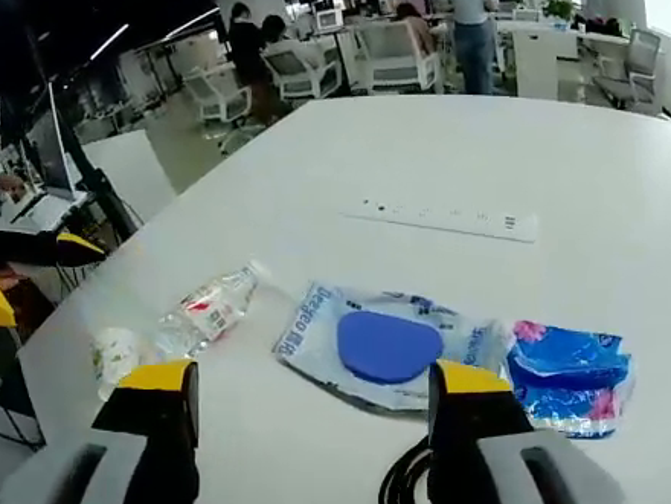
1. Using depth, how far is the spot at pixel x=407, y=347 from the spot at pixel x=299, y=96?
[1] 1.51 m [2] 5.60 m [3] 2.91 m
3
2. Which is further off, the spot at pixel x=215, y=118 or the spot at pixel x=159, y=170?
[1] the spot at pixel x=215, y=118 [2] the spot at pixel x=159, y=170
1
3. How much farther off is the spot at pixel x=299, y=96 than the spot at pixel x=369, y=75?
[1] 0.22 m [2] 0.69 m [3] 1.23 m [4] 0.39 m
4
4. Which one is deeper in the image, the spot at pixel x=407, y=347 or the spot at pixel x=51, y=95?
[1] the spot at pixel x=51, y=95 [2] the spot at pixel x=407, y=347
1
5. At what distance from the camera does the spot at pixel x=160, y=119 appear?
[1] 4.44 m [2] 2.36 m
1
